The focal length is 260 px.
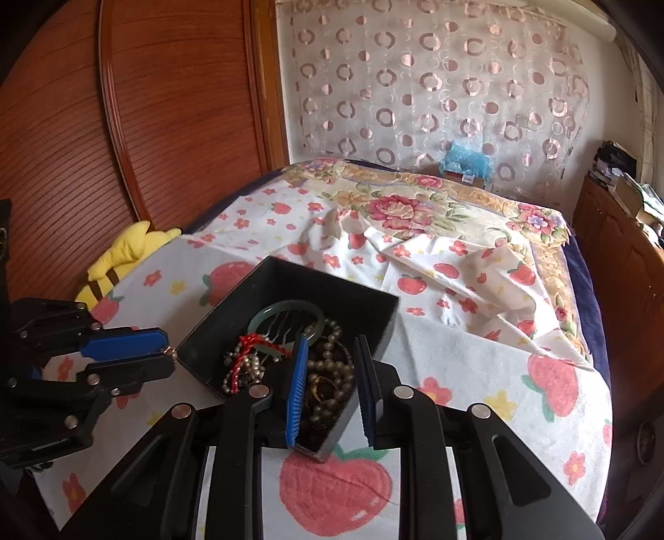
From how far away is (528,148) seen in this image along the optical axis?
1188 mm

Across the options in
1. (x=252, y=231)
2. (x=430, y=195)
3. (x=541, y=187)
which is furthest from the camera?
(x=541, y=187)

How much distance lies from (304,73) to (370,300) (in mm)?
2169

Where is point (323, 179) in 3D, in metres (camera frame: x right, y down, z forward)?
(-0.035, -0.469, 1.136)

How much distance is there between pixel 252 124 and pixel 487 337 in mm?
1253

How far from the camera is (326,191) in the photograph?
107.1 centimetres

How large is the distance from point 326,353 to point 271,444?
0.131 m

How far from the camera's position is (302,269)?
8.55 inches

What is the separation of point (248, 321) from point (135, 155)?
2.653 feet

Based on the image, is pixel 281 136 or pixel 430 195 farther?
pixel 281 136

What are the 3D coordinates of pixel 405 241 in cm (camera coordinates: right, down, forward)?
(22.7, -11.6, 75.6)

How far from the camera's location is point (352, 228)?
2.690ft

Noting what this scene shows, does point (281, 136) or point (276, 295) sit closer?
point (276, 295)

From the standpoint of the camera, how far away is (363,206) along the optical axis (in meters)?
0.975

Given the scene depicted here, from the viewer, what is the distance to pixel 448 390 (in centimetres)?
18.2

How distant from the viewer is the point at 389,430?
0.220 ft

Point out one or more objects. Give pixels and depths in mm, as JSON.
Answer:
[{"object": "yellow plush toy", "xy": [125, 258], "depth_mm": 471}, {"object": "bed", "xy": [477, 345], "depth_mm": 209}]

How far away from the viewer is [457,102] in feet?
4.214
